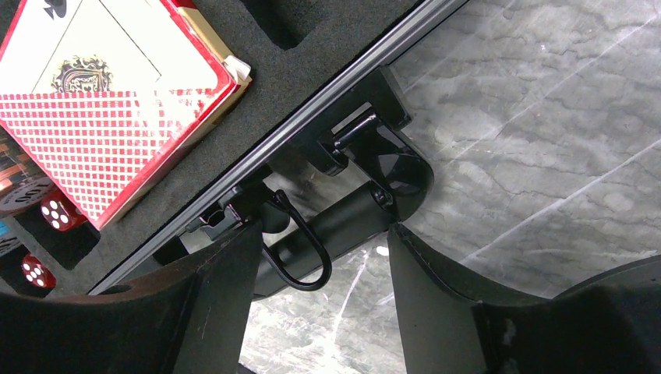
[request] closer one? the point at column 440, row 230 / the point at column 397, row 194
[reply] The point at column 397, row 194.
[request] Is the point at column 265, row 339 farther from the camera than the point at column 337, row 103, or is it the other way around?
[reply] The point at column 265, row 339.
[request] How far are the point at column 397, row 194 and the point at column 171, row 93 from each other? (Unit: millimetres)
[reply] 86 millimeters.
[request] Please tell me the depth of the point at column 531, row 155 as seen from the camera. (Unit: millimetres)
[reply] 136 millimeters.
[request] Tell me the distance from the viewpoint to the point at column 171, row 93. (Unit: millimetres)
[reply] 101 millimeters.
